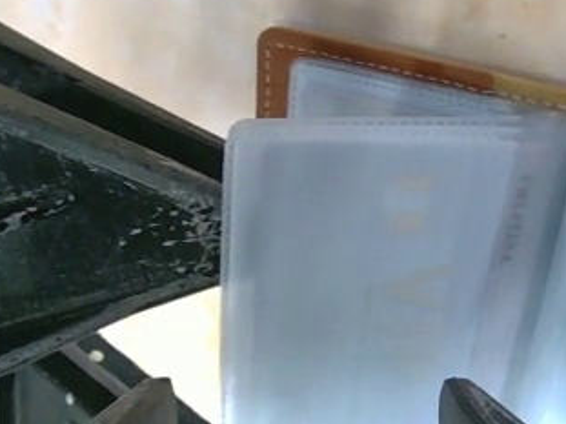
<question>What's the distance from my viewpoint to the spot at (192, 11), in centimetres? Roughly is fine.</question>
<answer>The camera is 20 centimetres from the spot at (192, 11).</answer>
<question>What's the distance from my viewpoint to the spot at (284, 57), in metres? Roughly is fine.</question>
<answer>It's roughly 0.19 metres from the lens.</answer>
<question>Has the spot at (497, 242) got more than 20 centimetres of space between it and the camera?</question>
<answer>No</answer>
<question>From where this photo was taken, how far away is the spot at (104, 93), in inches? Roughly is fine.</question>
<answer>It's roughly 6 inches from the lens.</answer>
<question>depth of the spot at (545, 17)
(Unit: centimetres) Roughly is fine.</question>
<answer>The depth is 14 centimetres.</answer>
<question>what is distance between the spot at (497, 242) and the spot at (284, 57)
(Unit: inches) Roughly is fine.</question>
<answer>I'd say 3 inches.</answer>
